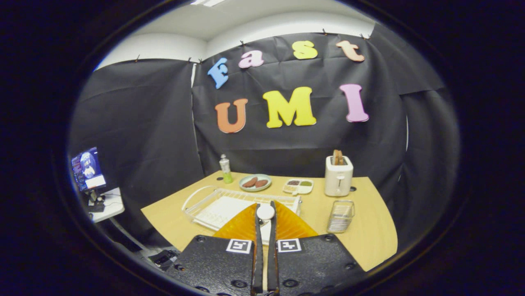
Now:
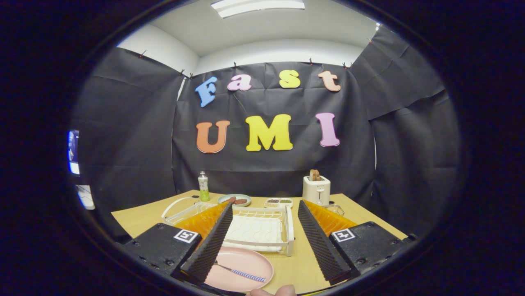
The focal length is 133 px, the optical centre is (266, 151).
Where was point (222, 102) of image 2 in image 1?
[236, 81]
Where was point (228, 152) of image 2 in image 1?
[249, 130]
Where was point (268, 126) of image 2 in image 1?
[287, 100]
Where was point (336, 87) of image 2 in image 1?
[359, 57]
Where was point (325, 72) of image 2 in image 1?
[343, 42]
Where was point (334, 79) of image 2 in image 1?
[355, 49]
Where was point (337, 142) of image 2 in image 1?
[365, 117]
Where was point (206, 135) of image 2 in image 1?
[225, 116]
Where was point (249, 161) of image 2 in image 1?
[272, 138]
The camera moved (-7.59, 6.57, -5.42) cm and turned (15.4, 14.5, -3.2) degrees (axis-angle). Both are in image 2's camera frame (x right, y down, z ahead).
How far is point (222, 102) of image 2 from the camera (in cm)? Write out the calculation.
Same point in image 1: (236, 81)
Lens distortion: too large to triangulate
Depth ≈ 107.4 cm
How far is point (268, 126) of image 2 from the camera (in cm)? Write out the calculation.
Same point in image 1: (287, 100)
Lens distortion: too large to triangulate
Depth ≈ 102.9 cm
